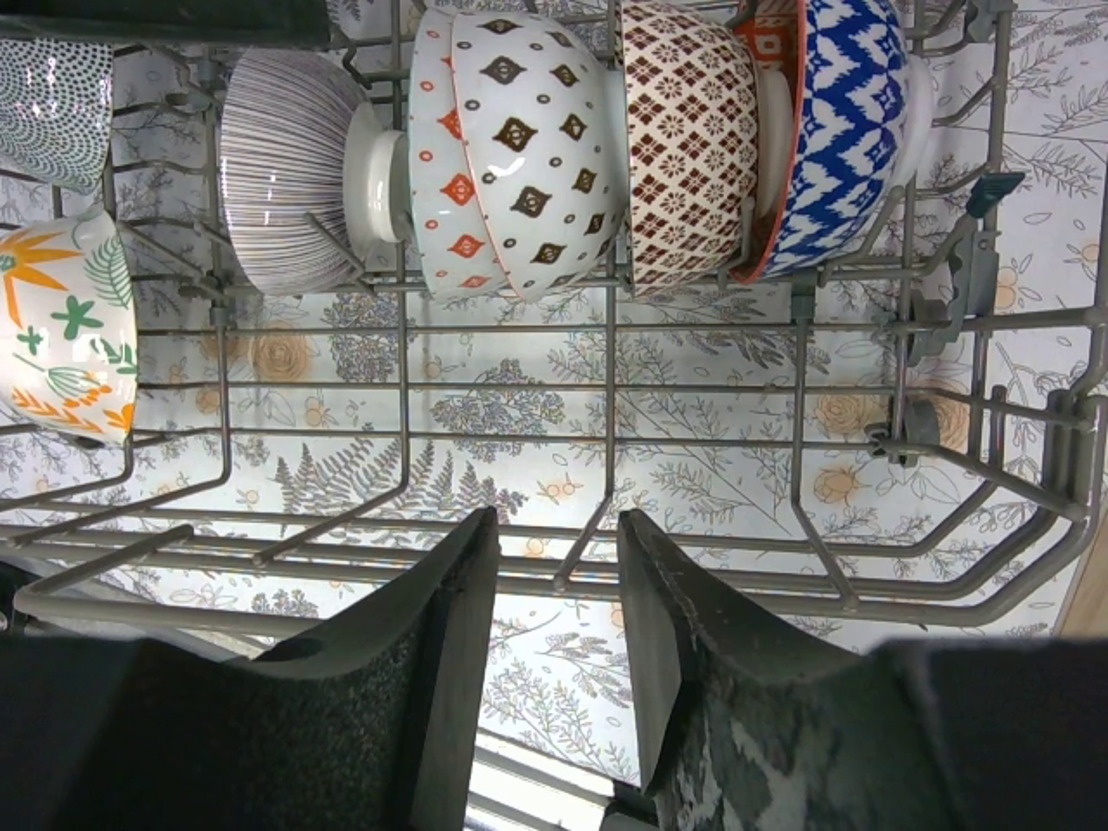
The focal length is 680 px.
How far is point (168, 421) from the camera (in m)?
0.426
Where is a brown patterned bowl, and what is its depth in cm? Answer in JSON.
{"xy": [689, 77], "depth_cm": 22.1}
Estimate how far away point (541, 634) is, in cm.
38.8
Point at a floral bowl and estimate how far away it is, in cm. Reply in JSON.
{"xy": [66, 310], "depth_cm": 29.7}
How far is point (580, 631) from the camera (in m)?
0.383
